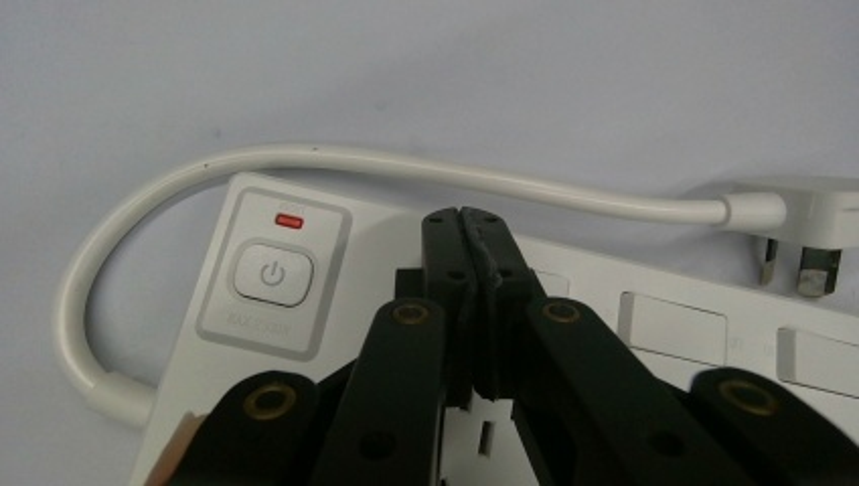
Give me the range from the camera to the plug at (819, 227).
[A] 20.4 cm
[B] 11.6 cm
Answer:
B
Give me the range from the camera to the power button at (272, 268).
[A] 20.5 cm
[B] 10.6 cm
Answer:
B
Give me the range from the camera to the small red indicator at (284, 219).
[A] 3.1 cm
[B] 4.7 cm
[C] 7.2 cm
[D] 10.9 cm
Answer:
D
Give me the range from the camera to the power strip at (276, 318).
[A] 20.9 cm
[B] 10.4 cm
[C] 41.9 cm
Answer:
B
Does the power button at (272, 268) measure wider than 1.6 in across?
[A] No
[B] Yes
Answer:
A
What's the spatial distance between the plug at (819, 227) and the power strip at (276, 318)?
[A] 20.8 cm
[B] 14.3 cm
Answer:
B
